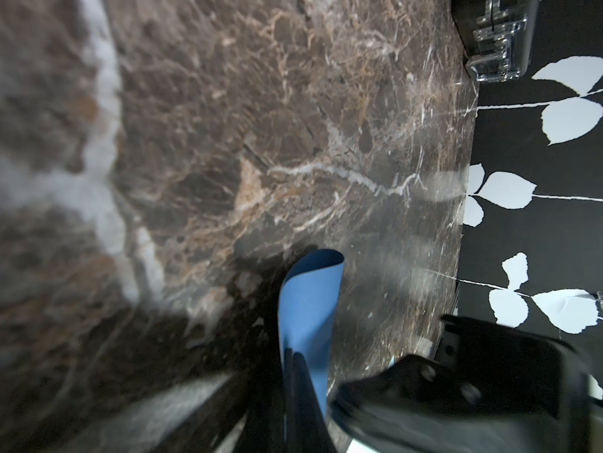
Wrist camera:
### Distance of the paper seen at (x=308, y=298) from the lens in inches?
approximately 4.1 in

### Of the spot at (x=265, y=298) and the spot at (x=387, y=244), which is a longer way from the camera?
the spot at (x=387, y=244)

### Tell me if the spot at (x=336, y=247) is farther away than the spot at (x=293, y=312).
yes

### Check whether the distance from the camera to the spot at (x=204, y=193) is below 1 in.
no

